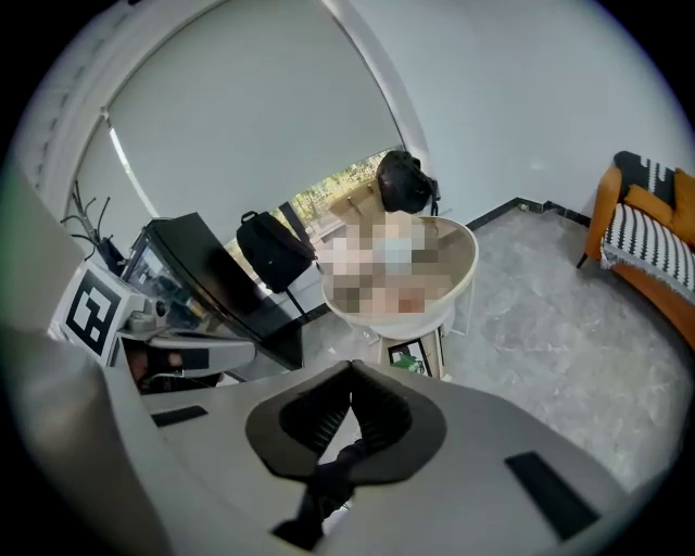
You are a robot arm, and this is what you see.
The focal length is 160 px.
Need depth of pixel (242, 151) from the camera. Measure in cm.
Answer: About 75.7cm from the camera.
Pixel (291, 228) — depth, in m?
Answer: Looks like 1.109m.
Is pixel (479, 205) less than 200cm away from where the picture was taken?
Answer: Yep
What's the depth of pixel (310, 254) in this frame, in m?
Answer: Looks like 1.023m.
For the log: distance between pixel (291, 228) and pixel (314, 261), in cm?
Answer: roughly 30.9cm
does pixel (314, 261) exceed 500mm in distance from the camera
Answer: Yep
